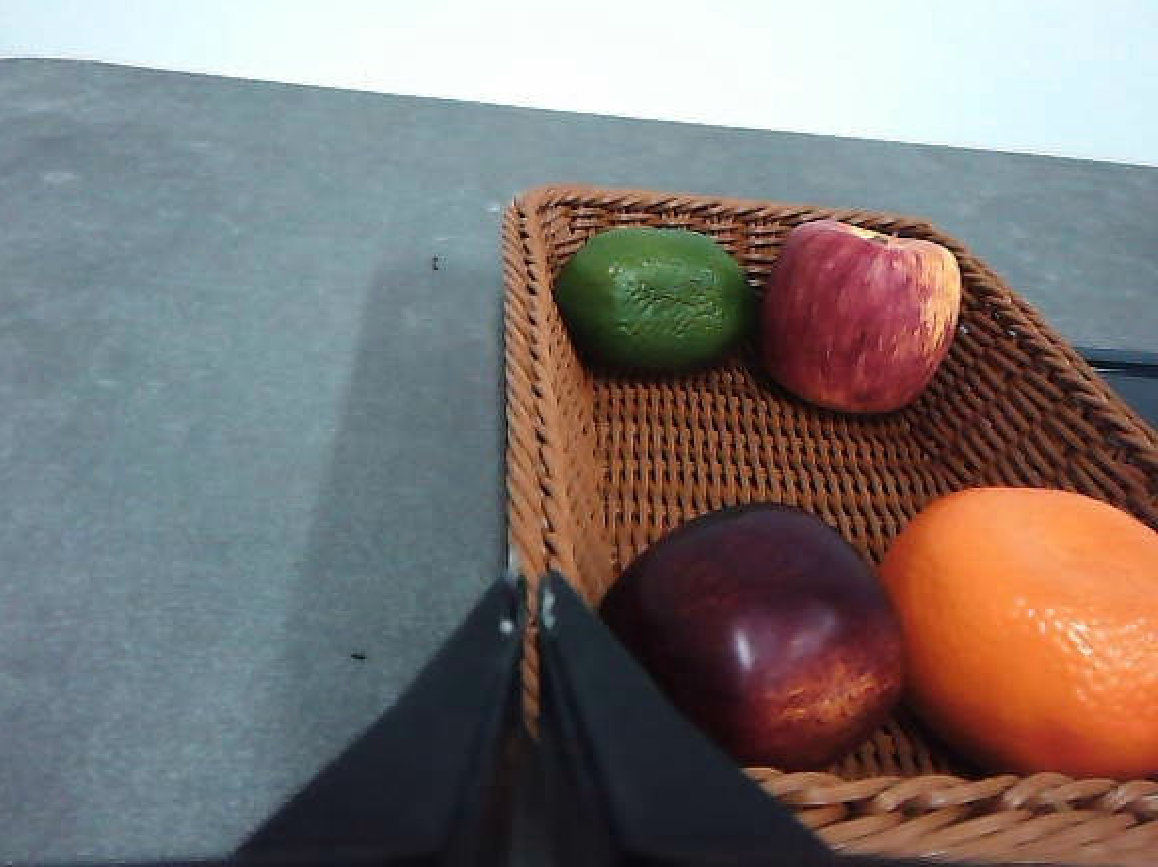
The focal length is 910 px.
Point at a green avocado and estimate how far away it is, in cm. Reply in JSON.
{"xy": [654, 299], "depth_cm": 34.3}
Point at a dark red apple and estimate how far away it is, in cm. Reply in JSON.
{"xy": [763, 632], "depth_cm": 19.1}
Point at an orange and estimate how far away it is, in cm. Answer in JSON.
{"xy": [1025, 628], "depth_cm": 20.4}
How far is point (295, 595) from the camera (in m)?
0.27
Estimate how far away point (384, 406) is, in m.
0.36
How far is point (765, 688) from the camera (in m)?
0.19
